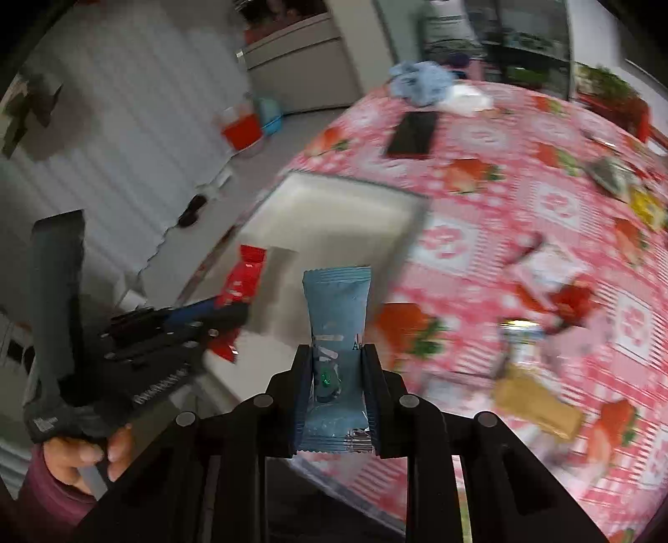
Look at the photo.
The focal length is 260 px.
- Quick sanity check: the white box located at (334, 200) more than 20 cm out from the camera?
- yes
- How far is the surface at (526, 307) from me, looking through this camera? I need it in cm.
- I'd say 18.9 cm.
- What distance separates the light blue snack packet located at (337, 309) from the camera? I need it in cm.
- Approximately 13.0 cm.
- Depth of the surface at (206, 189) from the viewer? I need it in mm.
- I'd estimate 1555 mm.
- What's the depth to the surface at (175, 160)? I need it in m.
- It's 1.520 m away.
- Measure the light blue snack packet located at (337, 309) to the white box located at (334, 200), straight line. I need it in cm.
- Roughly 23.6 cm.
